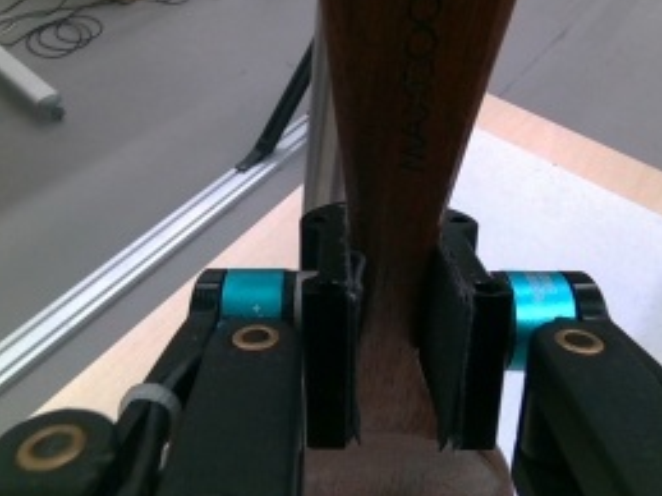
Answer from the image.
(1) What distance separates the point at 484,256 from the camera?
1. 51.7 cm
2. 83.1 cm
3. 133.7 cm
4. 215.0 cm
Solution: 1
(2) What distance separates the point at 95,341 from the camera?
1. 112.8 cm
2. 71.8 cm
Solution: 1
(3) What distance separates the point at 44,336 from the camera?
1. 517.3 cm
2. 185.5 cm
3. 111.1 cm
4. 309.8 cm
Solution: 3
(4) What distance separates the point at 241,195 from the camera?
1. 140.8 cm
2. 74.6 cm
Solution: 1
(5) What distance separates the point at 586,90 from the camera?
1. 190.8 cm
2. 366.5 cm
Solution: 1
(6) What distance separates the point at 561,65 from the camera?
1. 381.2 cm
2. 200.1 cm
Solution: 2
